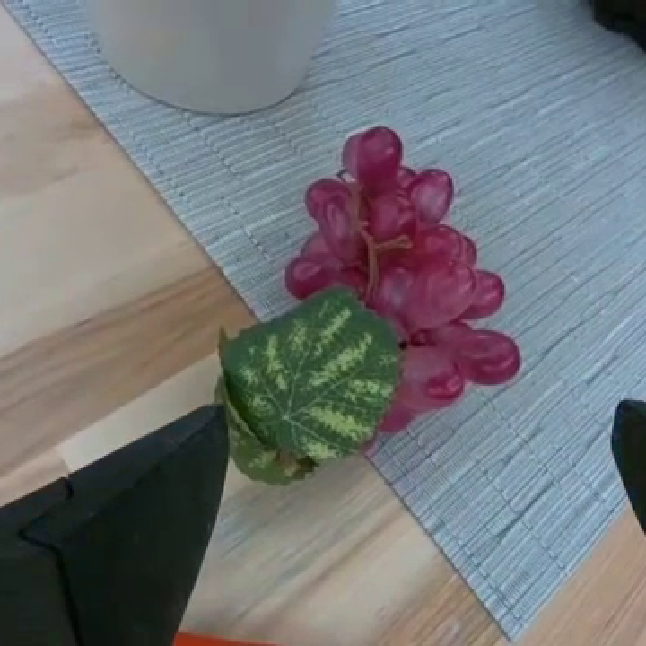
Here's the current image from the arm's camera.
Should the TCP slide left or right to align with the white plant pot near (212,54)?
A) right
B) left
B
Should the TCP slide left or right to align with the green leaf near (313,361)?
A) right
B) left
B
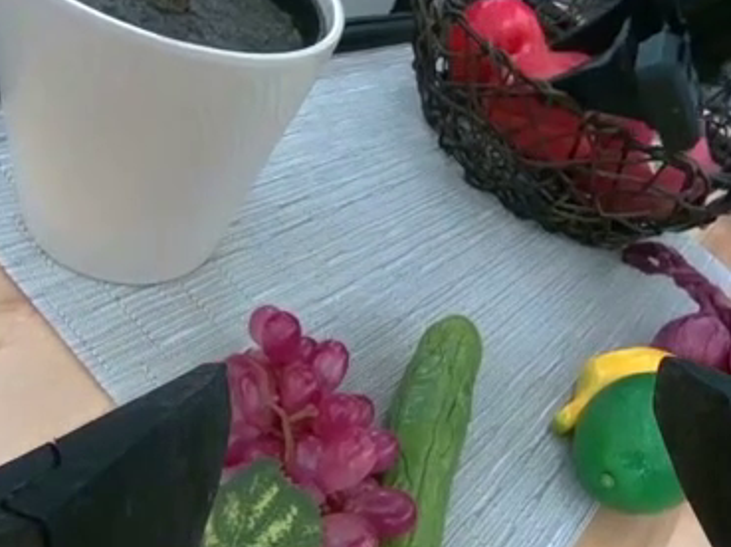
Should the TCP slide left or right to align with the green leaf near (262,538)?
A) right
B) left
B
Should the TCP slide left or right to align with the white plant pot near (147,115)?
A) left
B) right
A
